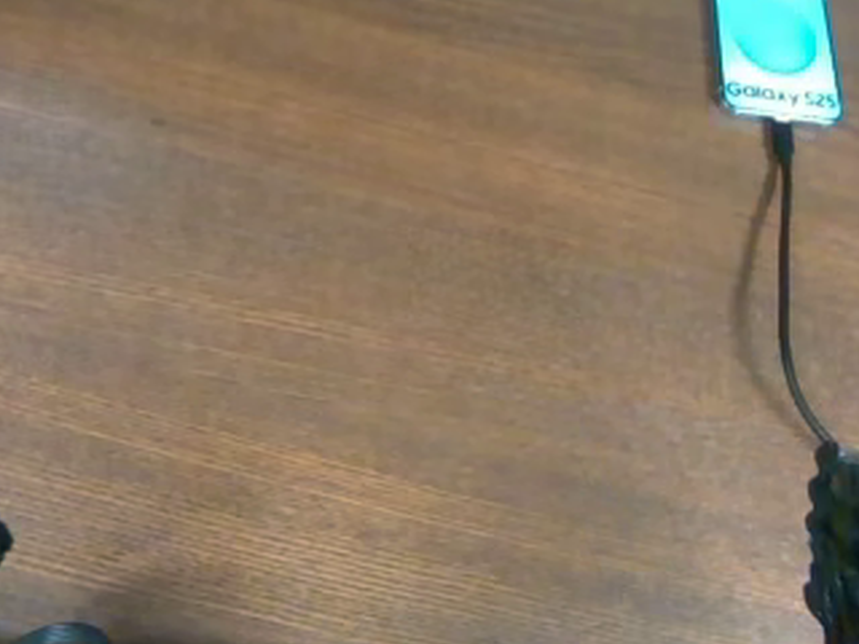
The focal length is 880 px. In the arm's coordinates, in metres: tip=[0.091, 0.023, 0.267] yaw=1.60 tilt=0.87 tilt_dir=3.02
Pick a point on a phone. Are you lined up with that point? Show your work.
Phone: pixel (779, 87)
Where the gripper would land, going straight down: (281, 549)
Gap right in the image ≈ 0.254 m
Gap up in the image ≈ 0.239 m
Image right, in the arm's axes = (cos(yaw), sin(yaw)) = (cos(1.60), sin(1.60)) = (-0.029, 1.000)
Image up, in the arm's axes = (-sin(yaw), cos(yaw)) = (-1.000, -0.029)
Move = gap right × image right + gap up × image up = 0.254 × (-0.029, 1.000) + 0.239 × (-1.000, -0.029) = (-0.246, 0.247) m
New position = tip + move = (0.091, 0.023) + (-0.246, 0.247) = (-0.155, 0.270) m
Length of the move = √((-0.246)² + 0.247²) = 0.349 m
Lined up (within 0.02 m)? 0.349 ≥ 0.02, so no
